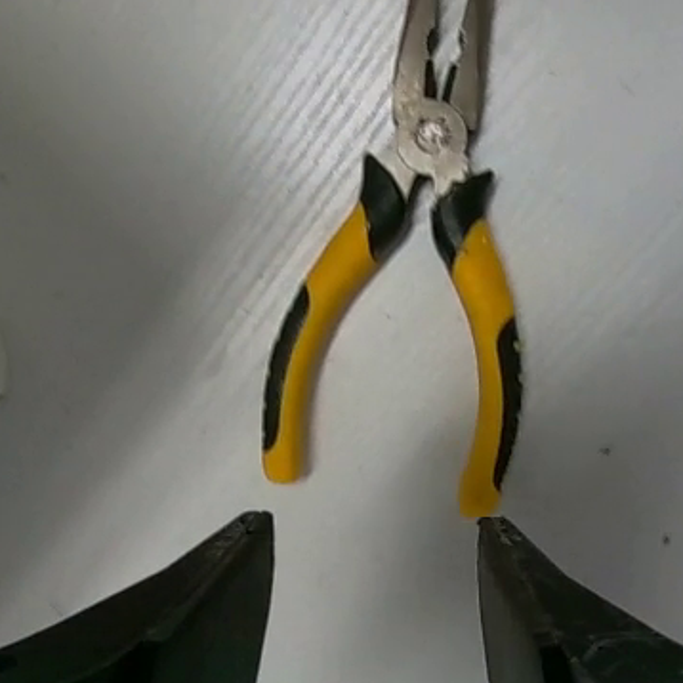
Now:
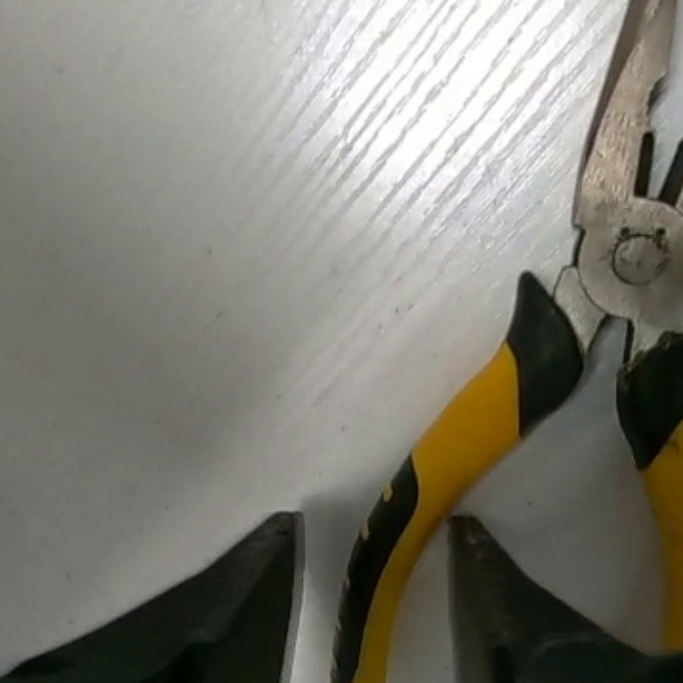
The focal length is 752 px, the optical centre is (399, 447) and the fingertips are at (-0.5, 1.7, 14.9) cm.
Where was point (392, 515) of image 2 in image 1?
[294, 320]
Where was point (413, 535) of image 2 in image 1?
[309, 331]
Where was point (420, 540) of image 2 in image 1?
[314, 336]
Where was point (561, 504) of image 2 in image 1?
[407, 311]
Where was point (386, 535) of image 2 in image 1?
[291, 333]
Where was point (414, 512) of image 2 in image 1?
[308, 314]
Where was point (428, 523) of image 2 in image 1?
[318, 323]
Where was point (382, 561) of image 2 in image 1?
[290, 350]
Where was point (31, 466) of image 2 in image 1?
[39, 329]
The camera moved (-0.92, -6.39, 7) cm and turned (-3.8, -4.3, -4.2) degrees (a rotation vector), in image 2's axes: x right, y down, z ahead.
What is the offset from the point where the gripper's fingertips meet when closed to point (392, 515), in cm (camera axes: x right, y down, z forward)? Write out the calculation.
Same point in image 1: (294, 320)
Lens distortion: small
Without the rotation = (294, 320) rotated by (3.8, 4.3, 4.2) degrees = (361, 264)
Shift in y = 264 - 515 = -251 px
Pixels from centre = 264 - 447 = -183 px
Depth = (focal length * move down - pixels from centre * move ahead) / shift = (752 * (-6.39) - (-183) * 7) / (-251) = (-4805.28 - (-1281)) / (-251) = -3524.28 / (-251) = 14.0 cm
Right of the camera = (x - centre x) * depth / focal length = (392 - 399) * 14.0 / 752 = -0.1 cm
Down from the camera = (y - centre y) * depth / focal length = (515 - 447) * 14.0 / 752 = 1.3 cm
From the fingertips = (right, down, depth) - fingertips = (-0.1, 1.3, 14.0) - (-0.5, 1.7, 14.9) = (0.4, -0.4, -0.9) cm
Between the fingers? yes
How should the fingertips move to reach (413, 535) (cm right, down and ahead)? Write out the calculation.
Same point in image 1: (309, 331)
Lens distortion: small
Without the rotation = (309, 331) rotated by (3.8, 4.3, 4.2) degrees = (376, 276)
Shift in y = 276 - 535 = -259 px
Pixels from centre = 276 - 447 = -171 px
Depth = (focal length * move down - pixels from centre * move ahead) / shift = (752 * (-6.39) - (-171) * 7) / (-259) = (-4805.28 - (-1197)) / (-259) = -3608.28 / (-259) = 13.9 cm
Right of the camera = (x - centre x) * depth / focal length = (413 - 399) * 13.9 / 752 = 0.3 cm
Down from the camera = (y - centre y) * depth / focal length = (535 - 447) * 13.9 / 752 = 1.6 cm
From the fingertips = (right, down, depth) - fingertips = (0.3, 1.6, 13.9) - (-0.5, 1.7, 14.9) = (0.8, -0.1, -1.0) cm
Between the fingers? yes
